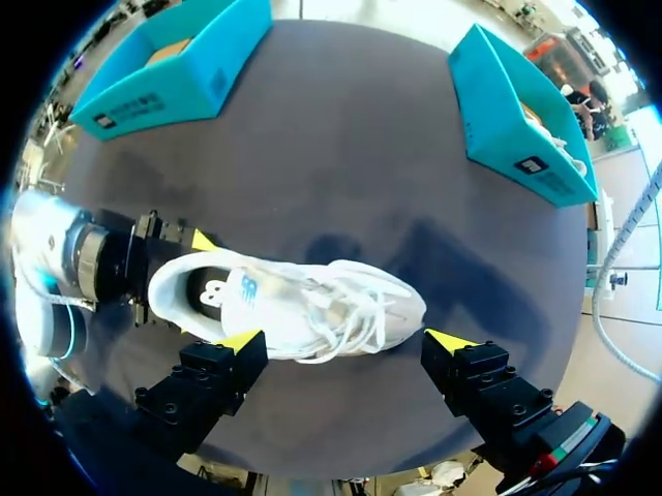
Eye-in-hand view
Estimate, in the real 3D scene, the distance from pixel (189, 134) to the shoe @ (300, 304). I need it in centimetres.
~31.2 centimetres
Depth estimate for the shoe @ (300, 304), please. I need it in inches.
~6.5 inches
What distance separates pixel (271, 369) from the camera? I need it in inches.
~9.9 inches
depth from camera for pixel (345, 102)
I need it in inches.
~10.7 inches
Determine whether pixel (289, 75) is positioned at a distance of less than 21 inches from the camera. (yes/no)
yes
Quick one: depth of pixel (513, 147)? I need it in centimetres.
~22.4 centimetres
